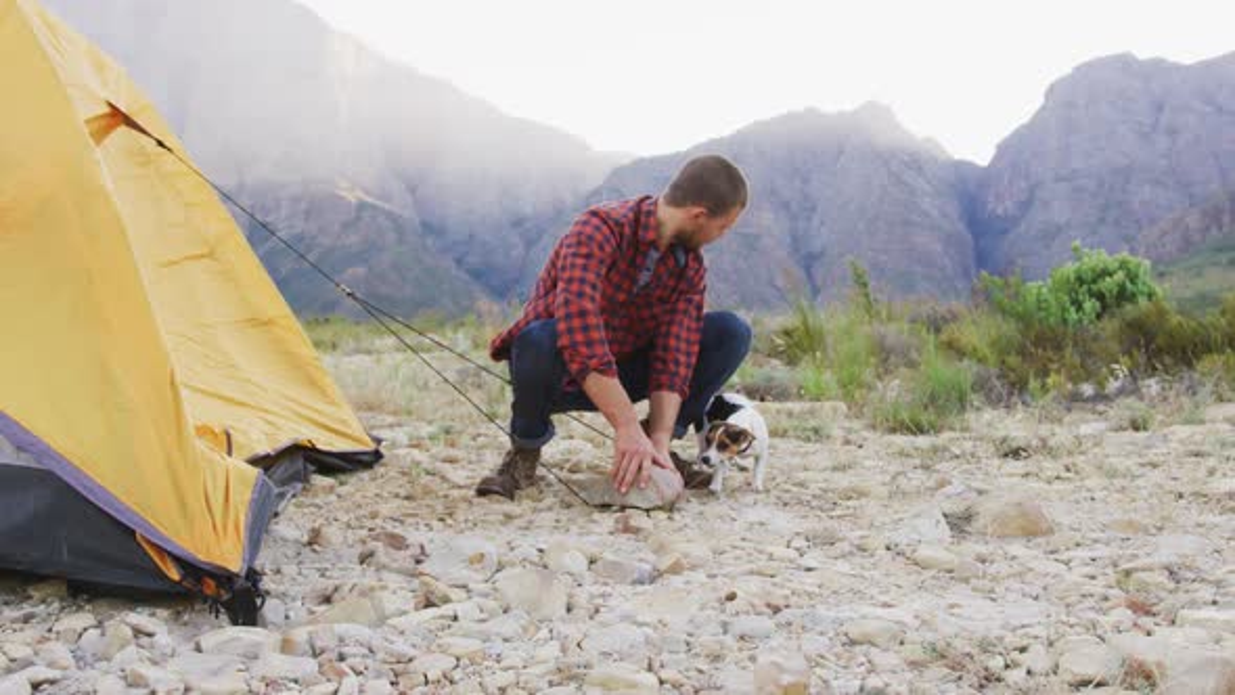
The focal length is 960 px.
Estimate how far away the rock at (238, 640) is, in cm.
195.8
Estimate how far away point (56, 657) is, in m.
1.84
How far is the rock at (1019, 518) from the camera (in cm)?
296.9
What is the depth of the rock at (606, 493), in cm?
333.6
